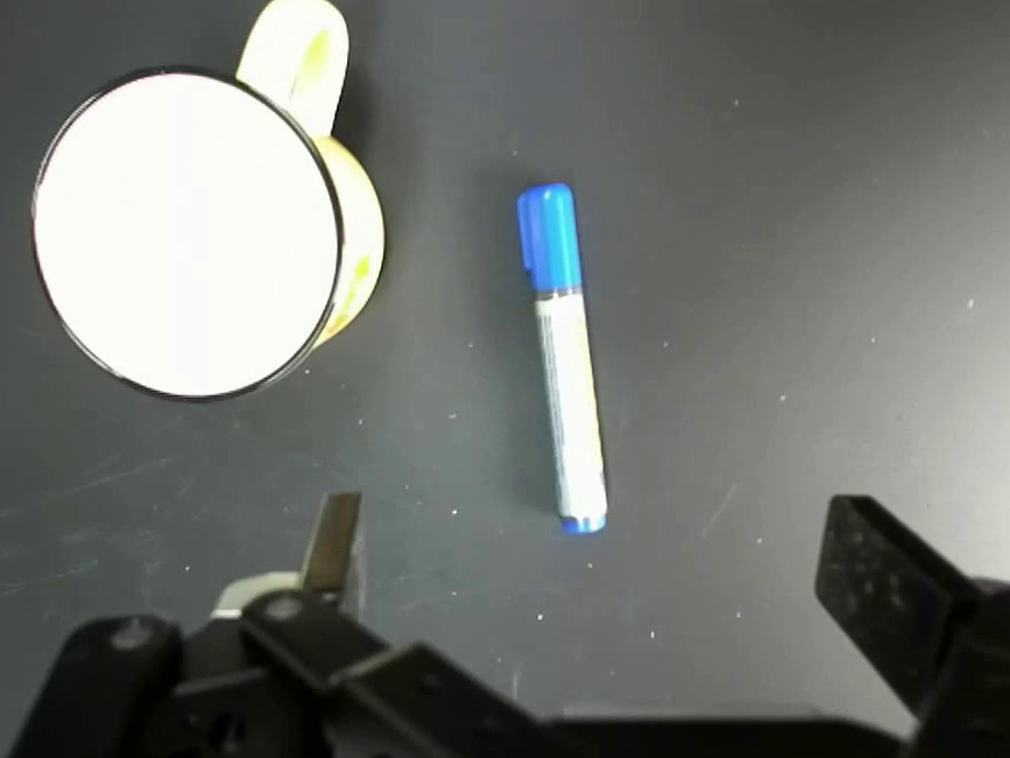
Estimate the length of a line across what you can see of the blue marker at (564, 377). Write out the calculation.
True size: about 12.9 cm
Edge pixels: (543, 186), (582, 531)
Apparent size = sqrt((582 - 543)^2 + (531 - 186)^2) = 347 px
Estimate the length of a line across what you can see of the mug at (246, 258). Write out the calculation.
True size: about 9.1 cm
Edge pixels: (150, 69), (299, 362)
Apparent size = sqrt((299 - 150)^2 + (362 - 69)^2) = 329 px
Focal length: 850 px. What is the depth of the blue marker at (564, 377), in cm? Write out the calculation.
Depth = focal length * true size / apparent size = 850 * 12.9 / 347 = 31.6 cm
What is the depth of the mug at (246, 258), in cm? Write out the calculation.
Depth = focal length * true size / apparent size = 850 * 9.1 / 329 = 23.5 cm
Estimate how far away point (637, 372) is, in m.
0.326
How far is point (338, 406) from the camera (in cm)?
34.5
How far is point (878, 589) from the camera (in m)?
0.140
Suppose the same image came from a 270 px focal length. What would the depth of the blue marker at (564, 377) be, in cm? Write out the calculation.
Depth = focal length * true size / apparent size = 270 * 12.9 / 347 = 10.0 cm
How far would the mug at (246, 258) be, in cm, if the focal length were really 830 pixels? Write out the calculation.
Depth = focal length * true size / apparent size = 830 * 9.1 / 329 = 23.0 cm
